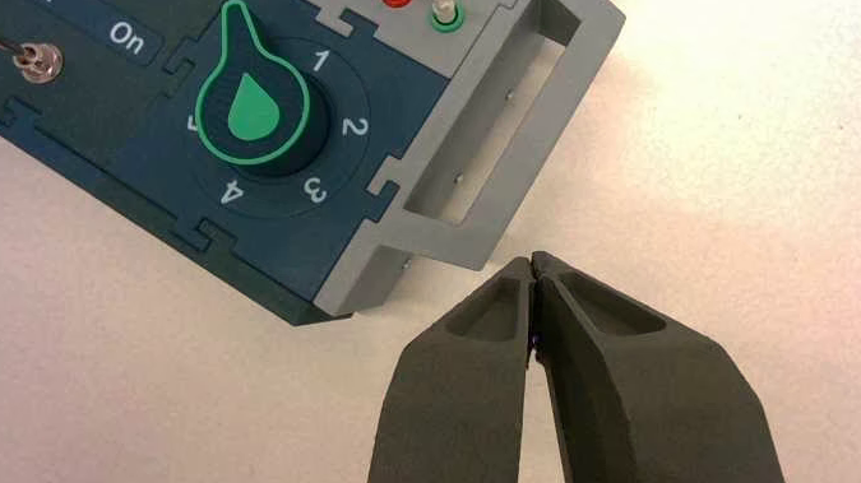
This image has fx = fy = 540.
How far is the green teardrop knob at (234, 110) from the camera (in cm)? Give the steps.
True size ≈ 4.1 cm
Edge pixels: (200, 139), (290, 63)
Apparent size = √((290 − 200)² + (139 − 63)²) = 118 px
Distance = focal length × true size / apparent size = 540 × 4.1 / 118 = 18.8 cm
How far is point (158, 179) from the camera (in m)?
0.209
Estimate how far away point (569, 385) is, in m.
0.109
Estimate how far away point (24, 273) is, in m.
0.291
